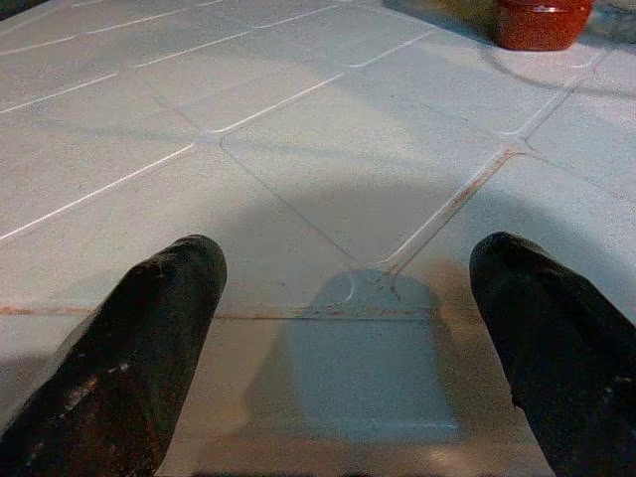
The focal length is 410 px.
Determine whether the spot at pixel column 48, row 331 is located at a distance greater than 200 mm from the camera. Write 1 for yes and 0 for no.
0
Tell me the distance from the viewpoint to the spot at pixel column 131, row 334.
approx. 63 mm
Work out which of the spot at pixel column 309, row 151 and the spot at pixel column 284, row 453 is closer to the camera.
the spot at pixel column 284, row 453
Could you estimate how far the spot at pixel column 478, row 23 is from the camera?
approx. 313 mm
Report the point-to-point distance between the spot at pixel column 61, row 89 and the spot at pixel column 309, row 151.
approx. 172 mm
